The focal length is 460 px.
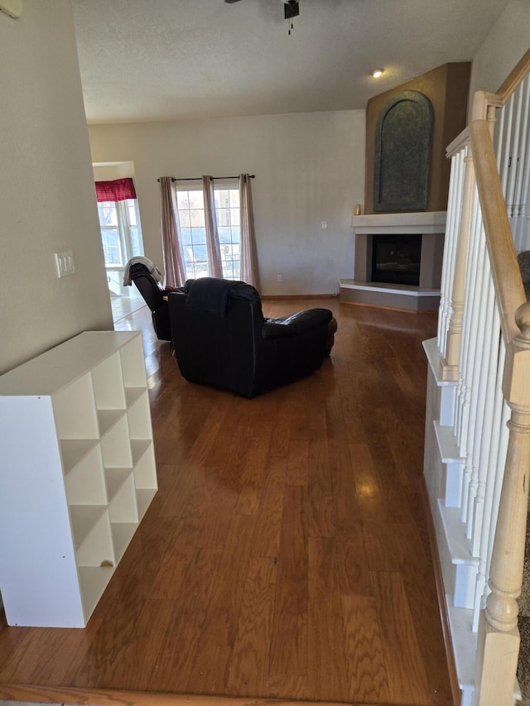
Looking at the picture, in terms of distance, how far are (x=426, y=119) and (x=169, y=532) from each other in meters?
5.88

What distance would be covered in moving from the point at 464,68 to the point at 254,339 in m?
4.52

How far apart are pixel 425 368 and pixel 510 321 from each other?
10.7 ft

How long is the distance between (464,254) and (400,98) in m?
5.33

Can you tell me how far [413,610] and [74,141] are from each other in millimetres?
2458

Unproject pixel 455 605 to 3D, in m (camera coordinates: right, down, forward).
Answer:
(0.57, 0.75, 1.38)

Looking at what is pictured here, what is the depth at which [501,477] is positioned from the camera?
1.06m

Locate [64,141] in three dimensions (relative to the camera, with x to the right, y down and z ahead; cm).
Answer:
(-92, -97, 213)

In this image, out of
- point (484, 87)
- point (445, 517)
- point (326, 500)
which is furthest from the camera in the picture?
point (484, 87)

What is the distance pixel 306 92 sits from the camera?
5.98 metres

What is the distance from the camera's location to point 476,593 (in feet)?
4.18

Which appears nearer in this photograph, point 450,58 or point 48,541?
point 48,541

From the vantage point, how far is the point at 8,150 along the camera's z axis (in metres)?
1.70

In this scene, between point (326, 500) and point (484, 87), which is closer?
point (326, 500)

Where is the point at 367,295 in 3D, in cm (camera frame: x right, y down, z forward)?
(152, -85, 690)

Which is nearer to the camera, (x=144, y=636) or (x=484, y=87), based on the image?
(x=144, y=636)

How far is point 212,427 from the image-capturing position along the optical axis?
3084 millimetres

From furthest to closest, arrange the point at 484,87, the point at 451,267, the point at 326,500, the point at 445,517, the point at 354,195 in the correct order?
the point at 354,195
the point at 484,87
the point at 326,500
the point at 451,267
the point at 445,517

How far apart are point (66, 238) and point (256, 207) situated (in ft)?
18.8

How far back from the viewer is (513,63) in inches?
154

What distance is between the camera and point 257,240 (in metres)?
7.61

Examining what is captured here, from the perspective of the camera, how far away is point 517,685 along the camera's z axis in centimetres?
113

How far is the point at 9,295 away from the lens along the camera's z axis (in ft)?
5.55
